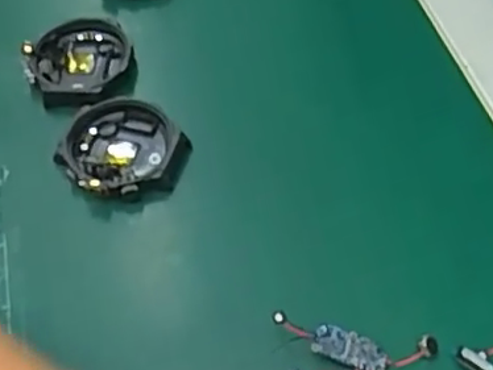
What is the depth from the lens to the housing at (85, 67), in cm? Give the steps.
Edge pixels: (22, 57), (135, 58)
Real span parallel to the image plane ≈ 5.5 cm
Apparent span = sqrt((135 - 22)^2 + (58 - 57)^2) = 113 px
Focal length ≈ 740 px
Depth = focal length * real span / apparent span = 740 * 5.5 / 113 = 36.0 cm
